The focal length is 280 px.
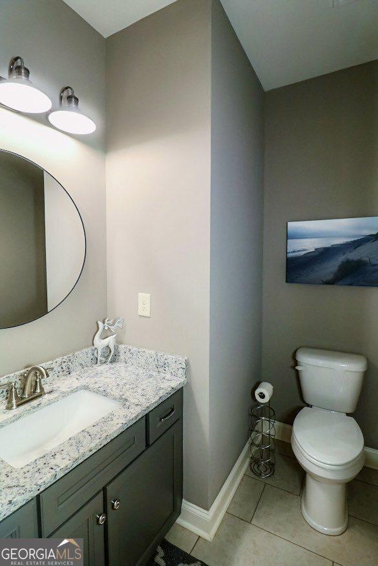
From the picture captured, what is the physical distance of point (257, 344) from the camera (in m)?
2.22

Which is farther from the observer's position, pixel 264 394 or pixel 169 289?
pixel 264 394

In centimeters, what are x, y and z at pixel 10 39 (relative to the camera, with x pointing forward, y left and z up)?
(121, 76, 104)

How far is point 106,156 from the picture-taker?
1.70 metres

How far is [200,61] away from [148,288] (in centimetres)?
116

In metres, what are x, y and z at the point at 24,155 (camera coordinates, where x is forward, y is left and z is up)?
(1.29, 0.75, 0.58)

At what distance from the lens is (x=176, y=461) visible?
1444 mm

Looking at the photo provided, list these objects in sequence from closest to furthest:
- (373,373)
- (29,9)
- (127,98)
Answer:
1. (29,9)
2. (127,98)
3. (373,373)

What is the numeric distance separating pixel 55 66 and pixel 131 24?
53 cm

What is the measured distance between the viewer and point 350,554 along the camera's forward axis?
1.41 m

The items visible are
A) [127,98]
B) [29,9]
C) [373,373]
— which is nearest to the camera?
[29,9]

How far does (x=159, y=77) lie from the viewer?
1.50 metres

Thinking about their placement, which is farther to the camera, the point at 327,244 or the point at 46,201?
the point at 327,244

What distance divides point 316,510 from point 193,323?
125 centimetres

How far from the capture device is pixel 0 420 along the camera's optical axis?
105 cm

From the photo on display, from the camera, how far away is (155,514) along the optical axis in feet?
4.29

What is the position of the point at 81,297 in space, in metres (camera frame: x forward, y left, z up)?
(1.59, 0.60, -0.08)

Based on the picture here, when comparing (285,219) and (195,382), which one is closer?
(195,382)

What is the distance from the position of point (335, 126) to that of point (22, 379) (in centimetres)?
245

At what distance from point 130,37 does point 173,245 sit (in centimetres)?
121

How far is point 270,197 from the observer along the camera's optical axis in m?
2.25

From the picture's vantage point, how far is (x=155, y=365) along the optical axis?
155cm

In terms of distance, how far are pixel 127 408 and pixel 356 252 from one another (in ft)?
5.74
